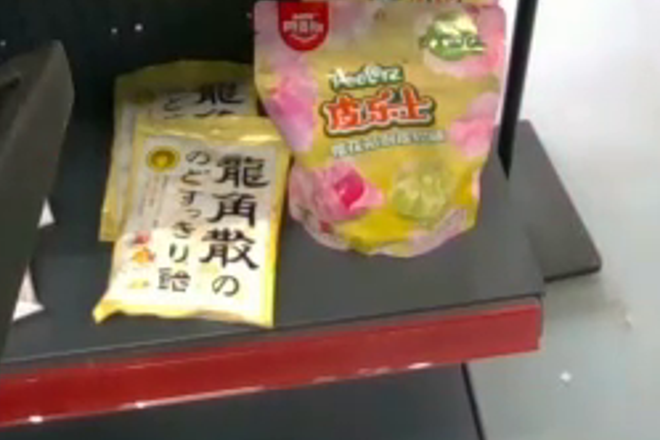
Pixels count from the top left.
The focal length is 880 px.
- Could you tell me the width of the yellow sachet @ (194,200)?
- around 117 millimetres
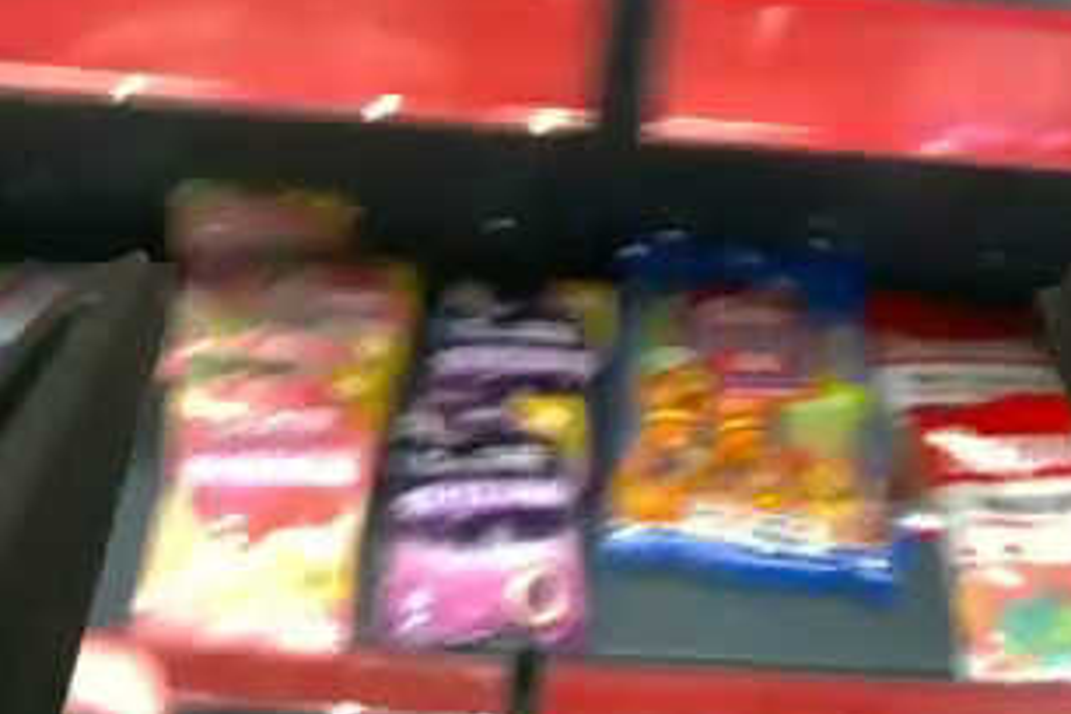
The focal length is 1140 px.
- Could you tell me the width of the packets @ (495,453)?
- around 118 millimetres
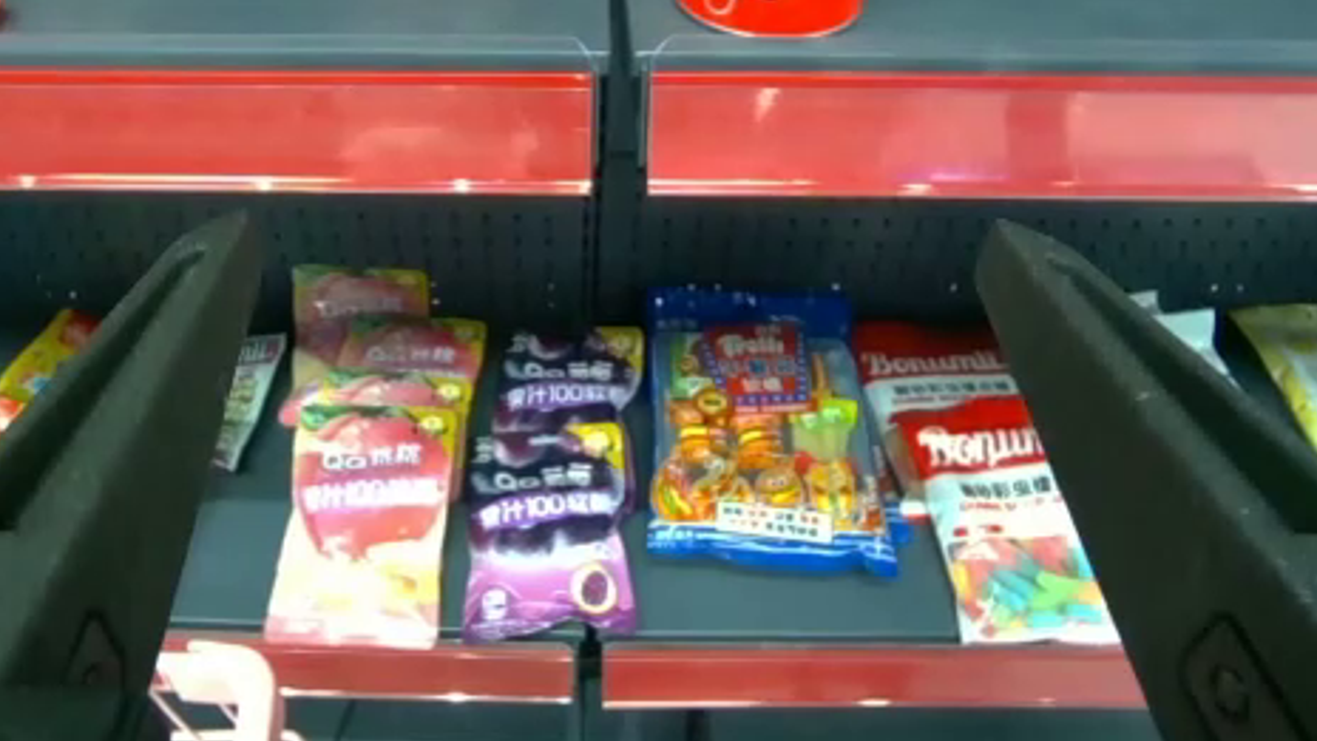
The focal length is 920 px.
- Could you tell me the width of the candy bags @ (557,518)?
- around 118 millimetres
